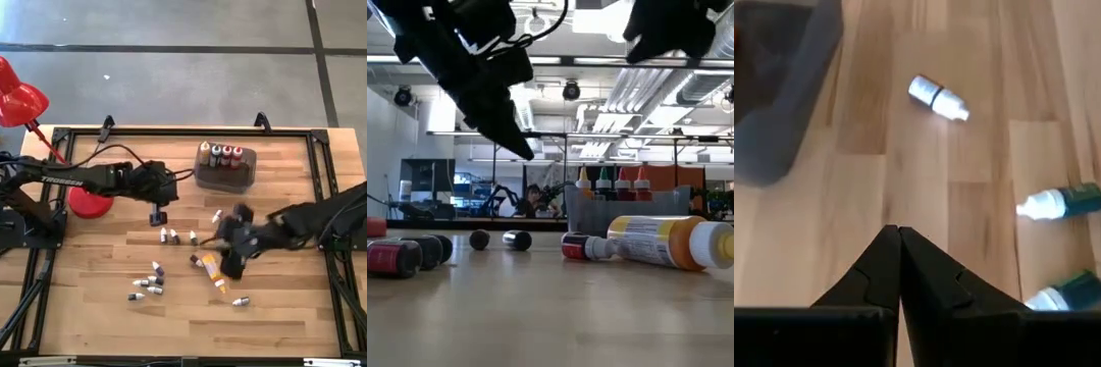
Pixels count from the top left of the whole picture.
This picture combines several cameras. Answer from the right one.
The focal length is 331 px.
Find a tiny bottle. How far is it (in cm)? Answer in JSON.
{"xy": [937, 97], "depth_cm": 23.8}
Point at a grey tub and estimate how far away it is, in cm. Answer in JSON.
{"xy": [748, 122], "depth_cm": 18.1}
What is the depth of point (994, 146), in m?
0.236
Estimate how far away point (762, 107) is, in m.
0.267
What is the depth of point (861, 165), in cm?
24.1
